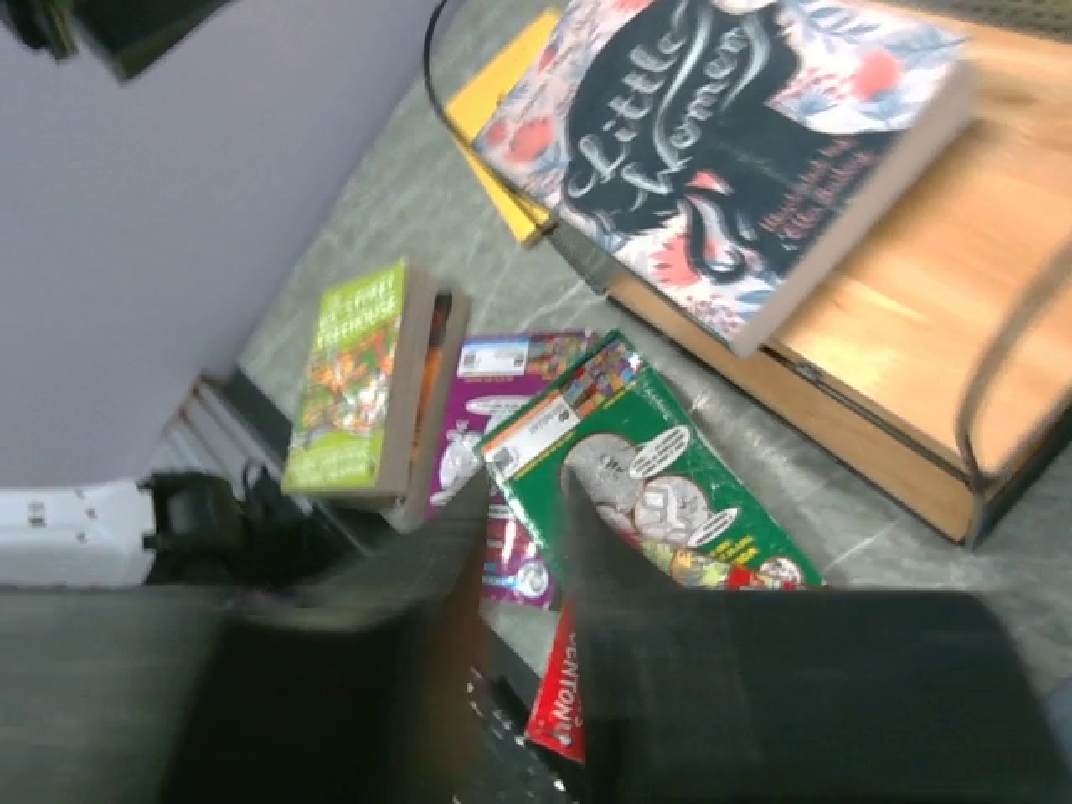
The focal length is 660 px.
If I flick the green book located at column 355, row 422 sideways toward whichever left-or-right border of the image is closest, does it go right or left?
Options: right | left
left
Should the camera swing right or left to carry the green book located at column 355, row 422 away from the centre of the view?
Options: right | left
right
